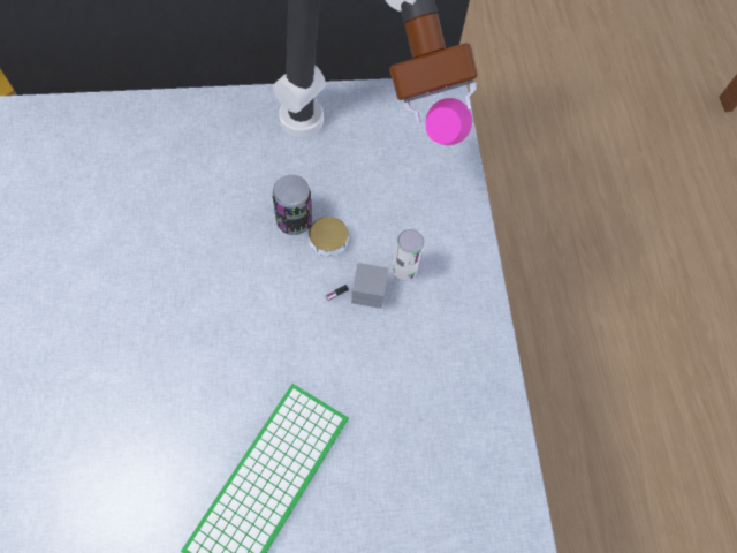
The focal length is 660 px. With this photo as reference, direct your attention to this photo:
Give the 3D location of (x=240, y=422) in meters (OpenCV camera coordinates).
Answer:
(-0.248, 0.281, 1.264)

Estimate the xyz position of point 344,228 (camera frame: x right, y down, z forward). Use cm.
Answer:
(-5.1, -10.3, 141.8)

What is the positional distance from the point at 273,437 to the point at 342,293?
0.329 meters

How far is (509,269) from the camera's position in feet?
7.841

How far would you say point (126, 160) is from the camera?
150.9 centimetres

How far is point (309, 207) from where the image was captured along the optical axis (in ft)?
4.533

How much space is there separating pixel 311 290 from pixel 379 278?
154 millimetres

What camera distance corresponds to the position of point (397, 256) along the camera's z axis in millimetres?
1332

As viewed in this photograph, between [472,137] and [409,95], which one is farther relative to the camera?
[472,137]

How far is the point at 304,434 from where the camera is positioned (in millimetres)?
1243

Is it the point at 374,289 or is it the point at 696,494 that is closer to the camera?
the point at 374,289

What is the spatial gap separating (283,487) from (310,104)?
83.3 centimetres

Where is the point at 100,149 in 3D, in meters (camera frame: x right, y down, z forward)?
(-0.626, -0.298, 1.519)

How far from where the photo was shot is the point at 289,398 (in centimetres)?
127.2

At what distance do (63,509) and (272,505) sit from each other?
1.248 feet

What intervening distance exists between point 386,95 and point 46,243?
2.823ft

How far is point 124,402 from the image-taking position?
1.268 metres

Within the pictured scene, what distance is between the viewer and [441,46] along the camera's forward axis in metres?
1.170

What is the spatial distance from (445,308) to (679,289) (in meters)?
1.374

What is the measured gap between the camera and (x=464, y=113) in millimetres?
1210

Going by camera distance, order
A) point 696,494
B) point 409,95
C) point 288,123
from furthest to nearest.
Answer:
point 696,494
point 288,123
point 409,95

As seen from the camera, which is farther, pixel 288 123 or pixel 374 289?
pixel 288 123

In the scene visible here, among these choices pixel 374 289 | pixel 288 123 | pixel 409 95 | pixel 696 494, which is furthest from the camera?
pixel 696 494
